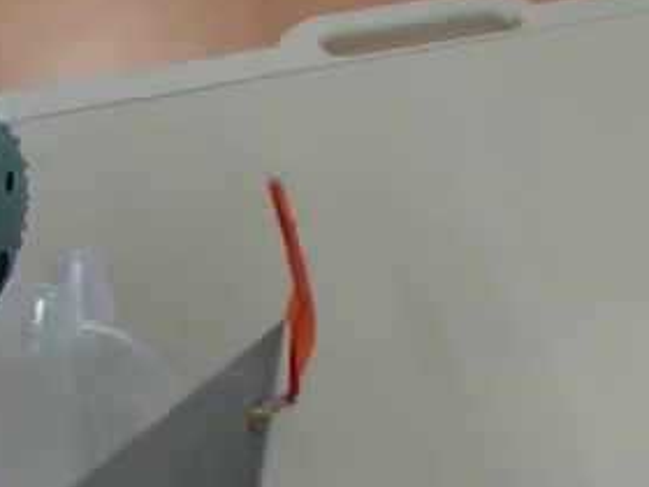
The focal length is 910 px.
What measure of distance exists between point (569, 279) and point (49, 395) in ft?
0.644

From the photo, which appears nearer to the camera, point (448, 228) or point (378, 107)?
point (448, 228)

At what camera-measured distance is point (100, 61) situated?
2.369 feet

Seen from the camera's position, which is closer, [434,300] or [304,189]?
[434,300]

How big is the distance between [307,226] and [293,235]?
0.012m

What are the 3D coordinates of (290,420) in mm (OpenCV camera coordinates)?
(-11, 61, 335)

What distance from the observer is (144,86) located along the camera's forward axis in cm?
41.4

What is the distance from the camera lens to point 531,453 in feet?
1.064

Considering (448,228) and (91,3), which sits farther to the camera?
(91,3)

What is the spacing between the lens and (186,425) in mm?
227

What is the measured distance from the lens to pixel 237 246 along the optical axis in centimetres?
37.4

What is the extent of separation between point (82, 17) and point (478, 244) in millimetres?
491

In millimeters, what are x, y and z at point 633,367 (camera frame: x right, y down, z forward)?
(118, 48, 340)

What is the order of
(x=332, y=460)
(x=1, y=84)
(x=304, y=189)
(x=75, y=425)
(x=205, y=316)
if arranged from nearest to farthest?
(x=75, y=425)
(x=332, y=460)
(x=205, y=316)
(x=304, y=189)
(x=1, y=84)

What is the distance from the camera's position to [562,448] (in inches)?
12.78

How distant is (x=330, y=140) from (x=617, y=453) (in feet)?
0.578

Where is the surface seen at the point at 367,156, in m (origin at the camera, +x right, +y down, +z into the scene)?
(0.019, -0.038, 0.396)

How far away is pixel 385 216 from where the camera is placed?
38.0cm

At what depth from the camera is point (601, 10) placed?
0.443m

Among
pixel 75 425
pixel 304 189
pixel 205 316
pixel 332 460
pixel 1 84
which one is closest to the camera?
pixel 75 425

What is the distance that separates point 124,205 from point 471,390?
15.8 centimetres

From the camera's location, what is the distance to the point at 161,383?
257 mm

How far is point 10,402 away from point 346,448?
4.42 inches
